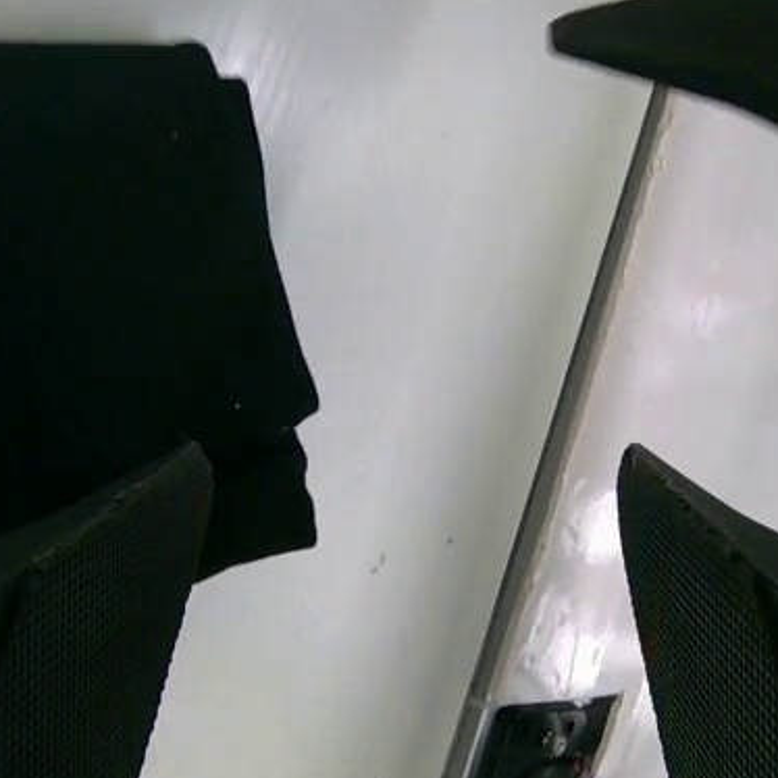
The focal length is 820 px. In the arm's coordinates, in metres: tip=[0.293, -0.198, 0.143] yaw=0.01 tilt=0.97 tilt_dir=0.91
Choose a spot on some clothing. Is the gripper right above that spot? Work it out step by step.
Clothing: pixel (32, 292)
Spot straight below the gripper: (170, 377)
Gap right in the picture ~ -0.033 m
Gap up in the picture ~ 0.024 m
Picture right, in the arm's axes = (cos(yaw), sin(yaw)) = (cos(0.01), sin(0.01)) = (1.000, 0.010)
Picture up, in the arm's axes = (-sin(yaw), cos(yaw)) = (-0.010, 1.000)
Move = gap right * picture right + gap up * picture up = -0.033 * (1.000, 0.010) + 0.024 * (-0.010, 1.000) = (-0.033, 0.024) m
New position = tip + move = (0.293, -0.198) + (-0.033, 0.024) = (0.260, -0.174) m
Distance to move = sqrt((-0.033)**2 + 0.024**2) = 0.041 m
Lined up (within 0.02 m)? 0.041 >= 0.02, so no
